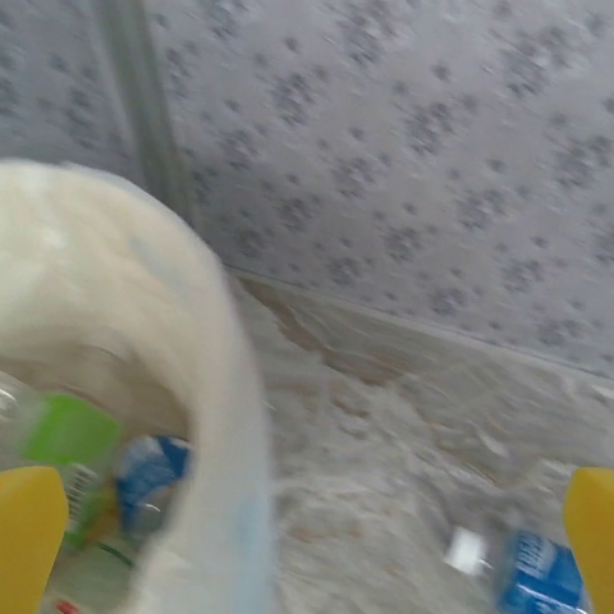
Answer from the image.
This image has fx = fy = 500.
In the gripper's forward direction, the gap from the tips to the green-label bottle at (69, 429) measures 0.161m.
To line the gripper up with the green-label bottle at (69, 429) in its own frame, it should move 0.140m left and 0.117m down.
